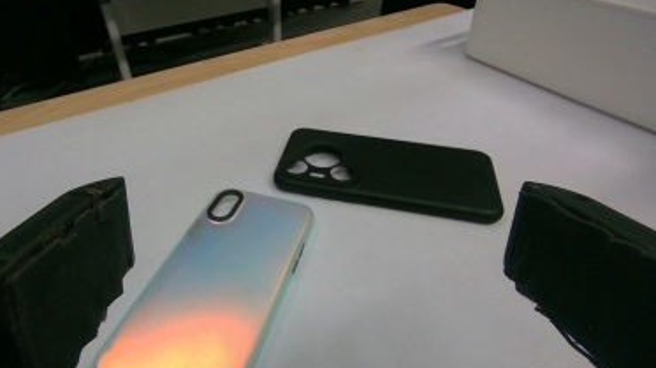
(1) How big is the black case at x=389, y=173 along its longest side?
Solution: Around 16.1 centimetres.
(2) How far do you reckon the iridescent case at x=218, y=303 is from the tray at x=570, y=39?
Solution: Around 40.3 centimetres.
